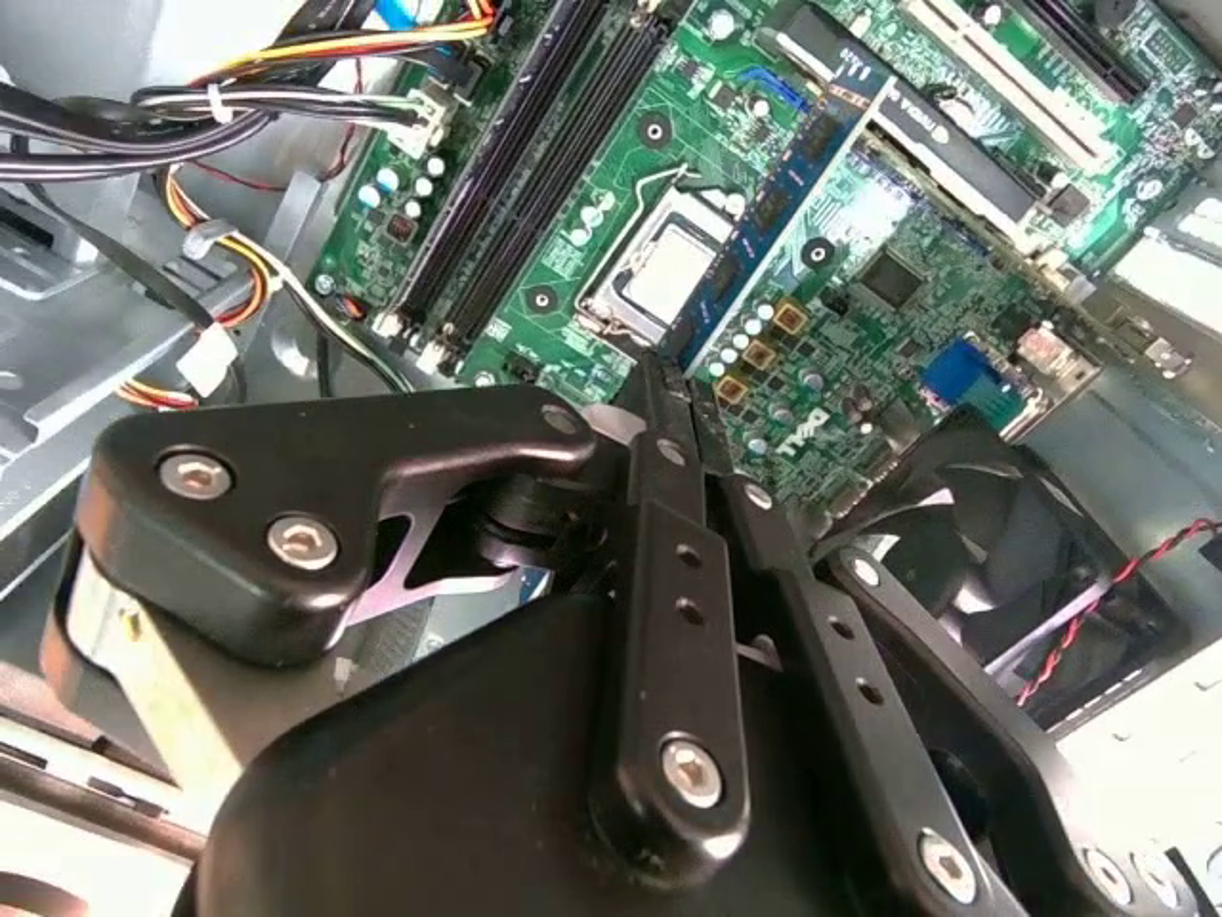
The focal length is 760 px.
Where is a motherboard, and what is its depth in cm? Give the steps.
Pixel: (860, 209)
Edges: (321, 258), (1117, 258)
Size in the image = 1117 − 321 = 796 px
True size ≈ 30.0 cm
Depth = focal length × true size / size in the image = 760 × 30.0 / 796 = 28.6 cm
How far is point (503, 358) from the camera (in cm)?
30.9
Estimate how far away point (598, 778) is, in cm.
6.5
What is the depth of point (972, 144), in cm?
19.7
